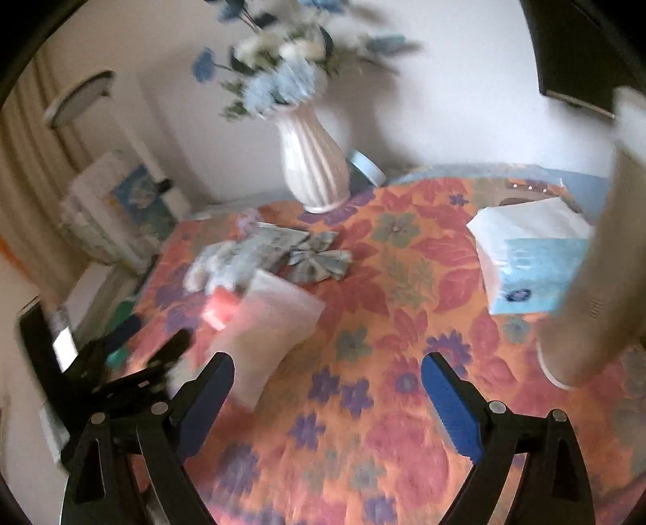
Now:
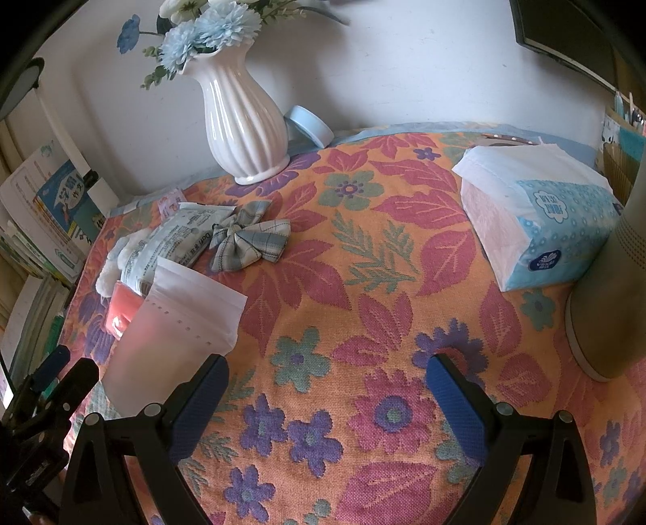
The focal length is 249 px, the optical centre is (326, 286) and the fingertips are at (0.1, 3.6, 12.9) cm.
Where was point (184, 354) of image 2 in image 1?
[281, 337]
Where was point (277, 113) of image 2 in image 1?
[341, 156]
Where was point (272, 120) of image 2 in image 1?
[338, 163]
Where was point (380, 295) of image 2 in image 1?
[408, 309]
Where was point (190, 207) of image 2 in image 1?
[270, 228]
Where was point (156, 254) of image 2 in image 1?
[248, 264]
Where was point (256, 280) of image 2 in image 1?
[326, 292]
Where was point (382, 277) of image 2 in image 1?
[411, 297]
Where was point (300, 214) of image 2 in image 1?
[359, 246]
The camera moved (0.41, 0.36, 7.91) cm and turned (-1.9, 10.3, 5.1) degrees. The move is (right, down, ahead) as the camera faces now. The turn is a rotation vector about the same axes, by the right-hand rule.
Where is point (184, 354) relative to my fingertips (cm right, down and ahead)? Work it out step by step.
Same point in image 1: (281, 337)
Lens distortion: too large to triangulate
Depth by eye ≈ 11.5 cm
Right of the camera ≈ -7.6 cm
Down from the camera ≈ 3.7 cm
Offset = (right, down, depth) - fingertips = (-7.6, 3.7, 11.5) - (0.1, 3.6, 12.9) = (-7.7, 0.1, -1.4) cm
If I closed now, would that point be between the fingertips? no
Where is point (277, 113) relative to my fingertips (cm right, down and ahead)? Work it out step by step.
Same point in image 1: (341, 156)
Lens distortion: too large to triangulate
Depth by eye ≈ 21.7 cm
Right of the camera ≈ -5.2 cm
Down from the camera ≈ -18.7 cm
Offset = (right, down, depth) - fingertips = (-5.2, -18.7, 21.7) - (0.1, 3.6, 12.9) = (-5.3, -22.3, 8.8) cm
If I closed now, would that point be between the fingertips? no
